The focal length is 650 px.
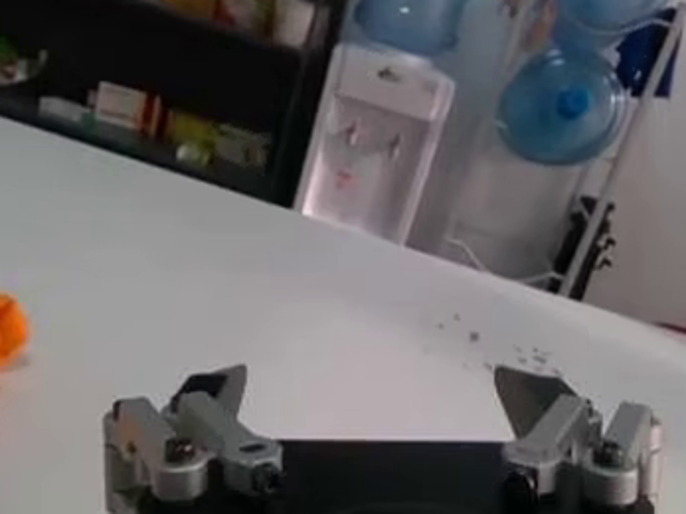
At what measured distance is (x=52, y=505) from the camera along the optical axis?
0.915 ft

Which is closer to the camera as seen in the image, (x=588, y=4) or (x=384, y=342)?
(x=384, y=342)

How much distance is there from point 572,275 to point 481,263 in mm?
403

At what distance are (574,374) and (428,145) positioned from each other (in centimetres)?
109.7

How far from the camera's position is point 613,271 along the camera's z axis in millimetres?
1995

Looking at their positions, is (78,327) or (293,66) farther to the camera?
(293,66)

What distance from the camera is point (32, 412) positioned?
32.3cm

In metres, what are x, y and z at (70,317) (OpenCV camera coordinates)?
(-0.170, 0.037, 0.404)

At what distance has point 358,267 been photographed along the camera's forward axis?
0.590m

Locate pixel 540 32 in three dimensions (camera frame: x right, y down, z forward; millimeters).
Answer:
(470, -534, 1514)

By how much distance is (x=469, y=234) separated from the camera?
201.3 cm

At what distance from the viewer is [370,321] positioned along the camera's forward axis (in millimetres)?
506

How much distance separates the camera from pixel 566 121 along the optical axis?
4.611ft

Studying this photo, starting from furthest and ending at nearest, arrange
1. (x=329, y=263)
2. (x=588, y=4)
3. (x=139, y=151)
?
(x=139, y=151) > (x=588, y=4) > (x=329, y=263)

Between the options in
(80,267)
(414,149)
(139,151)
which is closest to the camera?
(80,267)

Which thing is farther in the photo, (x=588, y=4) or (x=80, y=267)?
(x=588, y=4)

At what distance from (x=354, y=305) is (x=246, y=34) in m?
1.266

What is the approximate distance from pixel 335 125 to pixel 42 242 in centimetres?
114.5

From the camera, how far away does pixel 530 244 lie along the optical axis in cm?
199.5

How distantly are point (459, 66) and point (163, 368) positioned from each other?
162.5cm

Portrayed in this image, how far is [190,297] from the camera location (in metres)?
0.466

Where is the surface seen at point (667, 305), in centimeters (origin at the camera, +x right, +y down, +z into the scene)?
(100.5, 14.8, 201.1)

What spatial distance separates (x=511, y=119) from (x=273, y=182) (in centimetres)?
64.0
